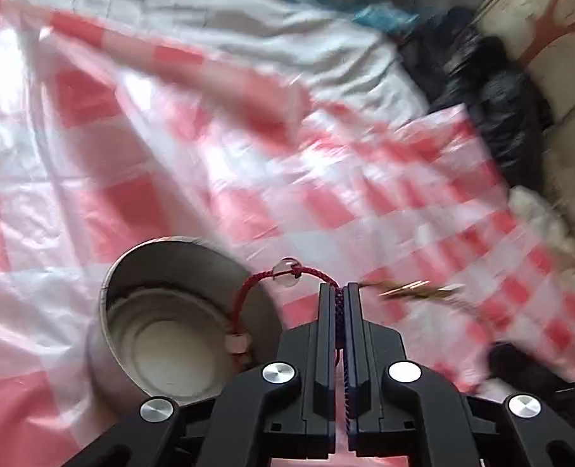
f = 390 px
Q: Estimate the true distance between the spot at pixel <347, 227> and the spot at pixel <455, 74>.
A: Roughly 707 mm.
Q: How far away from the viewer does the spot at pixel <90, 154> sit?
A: Roughly 248 mm.
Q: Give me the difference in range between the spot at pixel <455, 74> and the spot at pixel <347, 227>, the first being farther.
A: Roughly 472 mm.
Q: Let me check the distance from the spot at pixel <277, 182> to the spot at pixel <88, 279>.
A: Roughly 216 mm.
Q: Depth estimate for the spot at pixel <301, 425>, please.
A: Roughly 70 mm.
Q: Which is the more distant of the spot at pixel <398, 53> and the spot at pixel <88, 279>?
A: The spot at pixel <398, 53>.
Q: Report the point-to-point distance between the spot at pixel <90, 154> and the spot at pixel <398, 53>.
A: Roughly 1021 mm.
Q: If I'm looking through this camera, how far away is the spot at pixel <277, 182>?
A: Roughly 374 mm.
